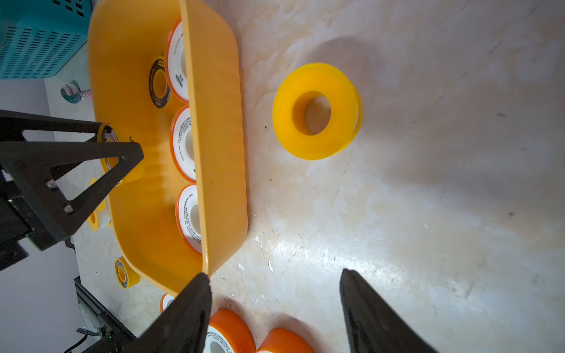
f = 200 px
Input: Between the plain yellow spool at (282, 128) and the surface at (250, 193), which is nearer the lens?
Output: The plain yellow spool at (282, 128) sits closer.
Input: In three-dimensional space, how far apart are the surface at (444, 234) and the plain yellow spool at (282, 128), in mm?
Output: It's about 122 mm.
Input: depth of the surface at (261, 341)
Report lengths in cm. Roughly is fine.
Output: Somewhere near 22 cm.
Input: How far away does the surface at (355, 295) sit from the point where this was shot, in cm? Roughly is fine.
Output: It's 8 cm away.
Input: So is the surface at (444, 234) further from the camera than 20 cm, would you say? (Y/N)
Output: N
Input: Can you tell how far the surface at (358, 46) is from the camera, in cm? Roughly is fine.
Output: Estimated at 13 cm.
